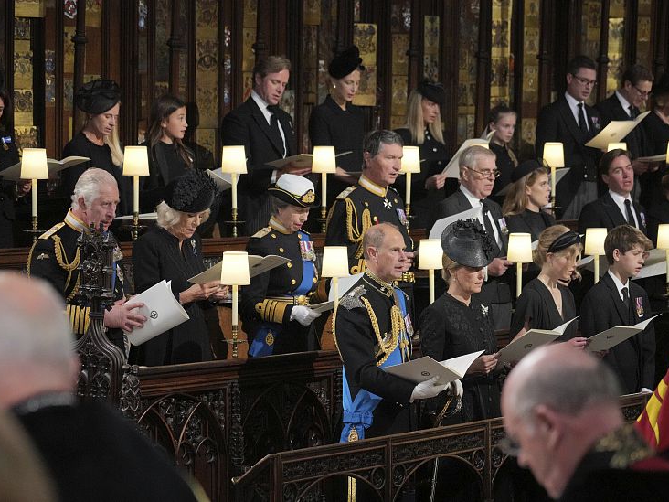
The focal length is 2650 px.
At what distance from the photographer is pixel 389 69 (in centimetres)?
2093

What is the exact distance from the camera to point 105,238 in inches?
400

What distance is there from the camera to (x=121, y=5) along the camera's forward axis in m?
18.4

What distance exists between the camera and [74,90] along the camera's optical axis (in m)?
17.9

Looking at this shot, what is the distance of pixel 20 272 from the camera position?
42.3 ft

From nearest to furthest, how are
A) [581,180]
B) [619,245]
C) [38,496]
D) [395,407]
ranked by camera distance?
1. [38,496]
2. [395,407]
3. [619,245]
4. [581,180]

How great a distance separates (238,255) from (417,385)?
5.19 ft

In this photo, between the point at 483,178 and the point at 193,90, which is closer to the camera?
the point at 483,178

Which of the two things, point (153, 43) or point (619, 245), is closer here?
point (619, 245)

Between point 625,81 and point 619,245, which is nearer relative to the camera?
point 619,245

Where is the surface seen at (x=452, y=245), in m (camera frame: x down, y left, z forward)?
(-0.02, -0.49, 10.88)

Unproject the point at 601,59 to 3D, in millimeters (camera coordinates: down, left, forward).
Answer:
(-1624, -2273, 22517)

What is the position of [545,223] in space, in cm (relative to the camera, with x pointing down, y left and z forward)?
(-16, -121, 1518)

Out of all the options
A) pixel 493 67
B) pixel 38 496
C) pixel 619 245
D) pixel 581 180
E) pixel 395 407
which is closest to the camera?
pixel 38 496

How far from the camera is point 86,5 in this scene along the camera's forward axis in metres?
18.1

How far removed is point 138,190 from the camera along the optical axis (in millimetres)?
14726

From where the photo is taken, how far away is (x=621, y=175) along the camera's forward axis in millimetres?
16057

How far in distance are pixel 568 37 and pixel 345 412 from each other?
12.7 m

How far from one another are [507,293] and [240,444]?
3722 mm

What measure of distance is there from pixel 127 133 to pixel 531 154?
5.03 meters

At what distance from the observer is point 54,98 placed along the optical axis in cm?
1771

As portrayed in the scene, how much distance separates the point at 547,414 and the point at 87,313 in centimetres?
622

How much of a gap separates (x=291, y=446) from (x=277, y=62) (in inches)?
196
